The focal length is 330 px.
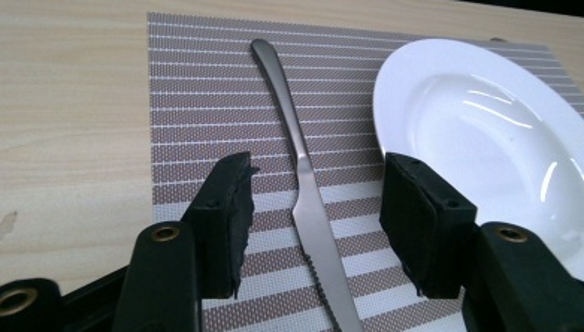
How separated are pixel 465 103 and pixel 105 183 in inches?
10.72

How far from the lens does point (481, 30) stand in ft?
1.213

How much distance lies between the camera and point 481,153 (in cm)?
25.6

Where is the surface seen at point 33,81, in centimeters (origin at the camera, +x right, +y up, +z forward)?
(-15.1, 4.9, 18.7)

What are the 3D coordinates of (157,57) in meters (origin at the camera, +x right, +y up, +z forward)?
(-0.092, 0.074, 0.220)

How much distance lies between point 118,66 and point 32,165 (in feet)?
0.262

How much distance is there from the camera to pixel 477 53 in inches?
10.84

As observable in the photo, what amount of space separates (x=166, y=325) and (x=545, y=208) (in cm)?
28.8

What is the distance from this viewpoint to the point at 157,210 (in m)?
0.172

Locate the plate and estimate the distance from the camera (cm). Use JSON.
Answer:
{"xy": [490, 133], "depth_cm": 27.1}

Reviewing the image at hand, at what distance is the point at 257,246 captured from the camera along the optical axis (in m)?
0.179

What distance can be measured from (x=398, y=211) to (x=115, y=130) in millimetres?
166

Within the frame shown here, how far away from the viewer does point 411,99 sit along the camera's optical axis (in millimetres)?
237

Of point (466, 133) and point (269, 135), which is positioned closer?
point (269, 135)

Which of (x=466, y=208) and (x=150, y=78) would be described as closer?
(x=466, y=208)

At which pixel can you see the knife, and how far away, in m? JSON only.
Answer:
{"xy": [303, 186], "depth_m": 0.203}

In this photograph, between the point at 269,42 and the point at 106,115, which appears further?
the point at 269,42

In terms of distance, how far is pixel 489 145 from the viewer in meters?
0.263

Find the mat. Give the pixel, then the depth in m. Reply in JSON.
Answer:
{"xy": [191, 96], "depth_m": 0.213}

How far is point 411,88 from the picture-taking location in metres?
0.237
